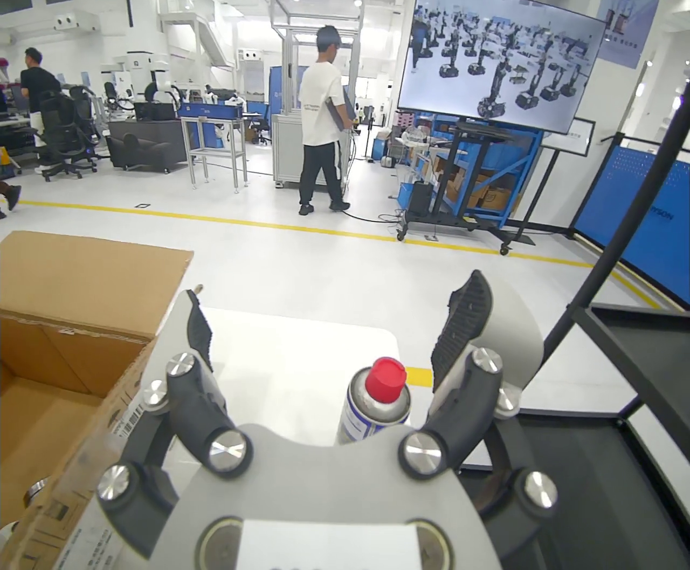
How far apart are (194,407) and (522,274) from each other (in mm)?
2534

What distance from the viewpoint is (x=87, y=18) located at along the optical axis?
3896mm

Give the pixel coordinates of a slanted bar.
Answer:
(625, 228)

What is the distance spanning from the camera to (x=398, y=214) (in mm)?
2970

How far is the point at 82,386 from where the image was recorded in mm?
344

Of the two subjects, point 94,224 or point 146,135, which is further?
point 146,135

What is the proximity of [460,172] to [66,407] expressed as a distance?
3567 millimetres

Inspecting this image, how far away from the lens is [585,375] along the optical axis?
1224 millimetres

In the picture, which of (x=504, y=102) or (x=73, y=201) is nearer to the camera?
(x=504, y=102)

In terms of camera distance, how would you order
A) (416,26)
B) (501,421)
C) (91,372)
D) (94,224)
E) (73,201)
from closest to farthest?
(501,421) < (91,372) < (416,26) < (94,224) < (73,201)

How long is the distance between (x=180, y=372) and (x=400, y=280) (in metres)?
1.842

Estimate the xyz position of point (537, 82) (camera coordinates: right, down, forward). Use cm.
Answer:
(156.8, -146.7, 177.9)

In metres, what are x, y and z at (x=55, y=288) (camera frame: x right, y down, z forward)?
(-0.337, 0.017, 0.294)

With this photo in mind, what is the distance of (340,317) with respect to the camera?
1.498 meters

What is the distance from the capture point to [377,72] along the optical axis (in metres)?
4.582

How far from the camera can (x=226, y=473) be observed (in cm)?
5.1

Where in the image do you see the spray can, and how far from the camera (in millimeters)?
[376, 400], 235 millimeters

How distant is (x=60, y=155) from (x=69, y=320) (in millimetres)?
5072

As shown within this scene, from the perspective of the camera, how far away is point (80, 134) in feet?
11.301
